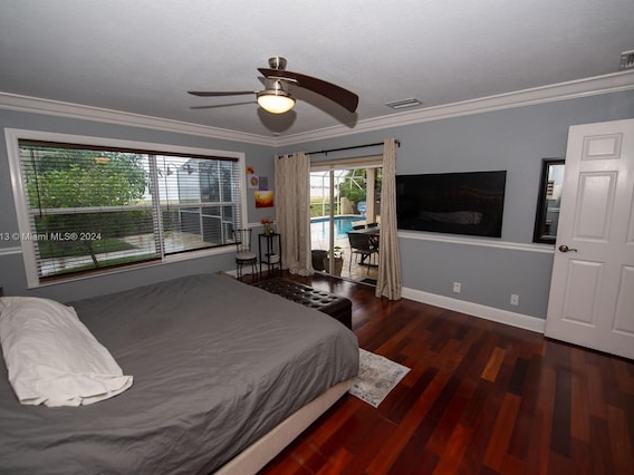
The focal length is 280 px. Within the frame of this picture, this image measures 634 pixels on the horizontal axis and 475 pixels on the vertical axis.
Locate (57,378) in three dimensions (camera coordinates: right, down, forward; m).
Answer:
(-1.10, 0.60, 1.18)

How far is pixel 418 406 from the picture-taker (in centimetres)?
203

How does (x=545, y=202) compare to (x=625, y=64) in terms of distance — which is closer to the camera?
(x=625, y=64)

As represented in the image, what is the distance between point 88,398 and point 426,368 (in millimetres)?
2344

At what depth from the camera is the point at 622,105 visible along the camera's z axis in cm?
247

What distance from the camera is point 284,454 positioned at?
1675 millimetres

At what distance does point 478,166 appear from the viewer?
10.6 feet

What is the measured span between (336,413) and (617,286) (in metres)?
2.74

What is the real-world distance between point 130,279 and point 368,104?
3708 mm

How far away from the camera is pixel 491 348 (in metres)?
2.72

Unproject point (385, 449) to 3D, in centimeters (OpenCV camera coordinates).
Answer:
(42, 129, 170)

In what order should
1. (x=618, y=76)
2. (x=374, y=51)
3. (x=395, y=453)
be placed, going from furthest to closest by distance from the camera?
1. (x=618, y=76)
2. (x=374, y=51)
3. (x=395, y=453)

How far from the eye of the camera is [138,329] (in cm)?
188

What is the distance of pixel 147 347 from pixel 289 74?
184 centimetres

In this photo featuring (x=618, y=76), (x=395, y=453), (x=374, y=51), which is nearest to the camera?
(x=395, y=453)

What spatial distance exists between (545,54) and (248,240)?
432cm

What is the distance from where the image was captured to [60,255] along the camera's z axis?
3.18m

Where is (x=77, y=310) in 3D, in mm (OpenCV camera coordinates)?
(-1831, 557, 2124)

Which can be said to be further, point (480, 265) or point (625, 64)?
point (480, 265)

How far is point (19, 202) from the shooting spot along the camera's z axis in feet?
9.31

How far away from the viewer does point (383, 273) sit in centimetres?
398

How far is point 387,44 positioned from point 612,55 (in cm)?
171

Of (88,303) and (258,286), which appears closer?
(88,303)
